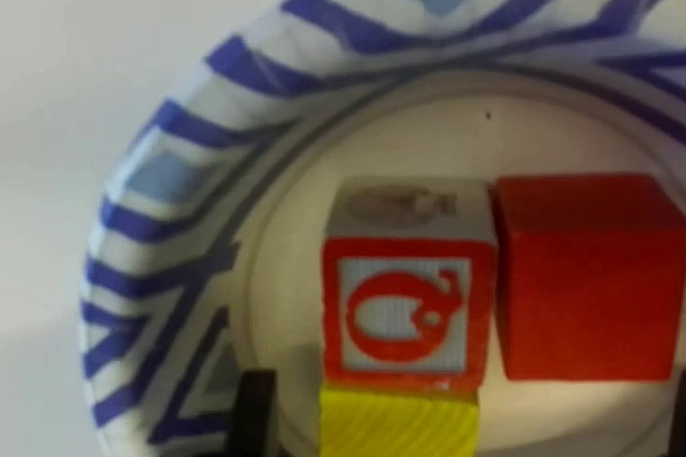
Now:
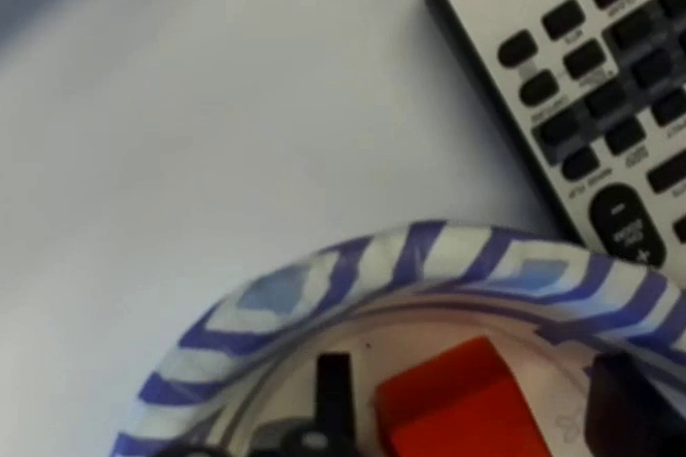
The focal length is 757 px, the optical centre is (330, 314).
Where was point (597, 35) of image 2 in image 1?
out of view
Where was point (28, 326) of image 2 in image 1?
out of view
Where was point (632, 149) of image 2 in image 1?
out of view
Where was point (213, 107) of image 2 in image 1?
out of view
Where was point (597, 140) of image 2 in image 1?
out of view
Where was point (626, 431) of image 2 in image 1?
on the gripper
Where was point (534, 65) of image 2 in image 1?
out of view
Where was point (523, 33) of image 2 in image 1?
out of view
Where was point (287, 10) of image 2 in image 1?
out of view
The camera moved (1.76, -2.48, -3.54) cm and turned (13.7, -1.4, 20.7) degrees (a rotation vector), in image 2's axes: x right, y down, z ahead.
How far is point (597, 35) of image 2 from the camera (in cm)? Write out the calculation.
In image 1: out of view, so can't triangulate
Estimated depth ~ 15.2 cm
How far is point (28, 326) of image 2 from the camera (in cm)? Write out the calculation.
In image 1: out of view, so can't triangulate
Estimated depth ~ 18.1 cm
